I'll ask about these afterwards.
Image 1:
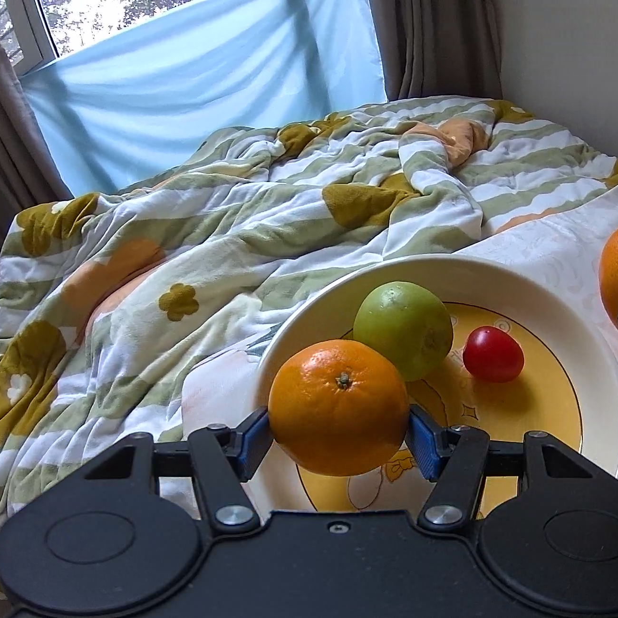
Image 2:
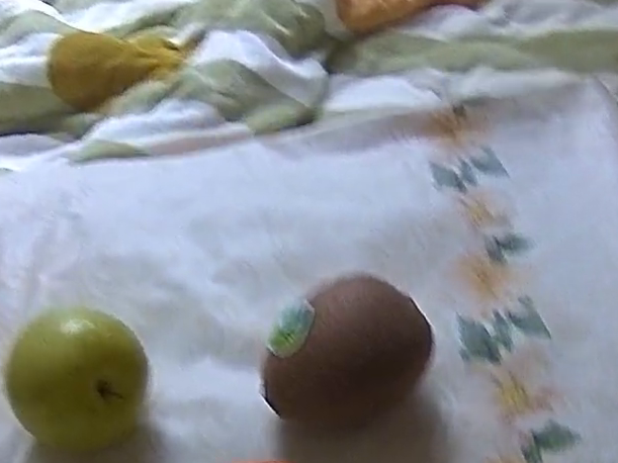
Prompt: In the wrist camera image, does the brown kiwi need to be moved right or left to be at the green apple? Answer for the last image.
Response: left

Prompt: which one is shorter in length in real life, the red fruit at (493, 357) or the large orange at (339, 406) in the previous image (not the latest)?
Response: red fruit

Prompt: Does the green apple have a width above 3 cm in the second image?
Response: Yep

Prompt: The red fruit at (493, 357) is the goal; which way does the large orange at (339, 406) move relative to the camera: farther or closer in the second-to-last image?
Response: farther

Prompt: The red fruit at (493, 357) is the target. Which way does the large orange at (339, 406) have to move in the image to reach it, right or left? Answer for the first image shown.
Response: right

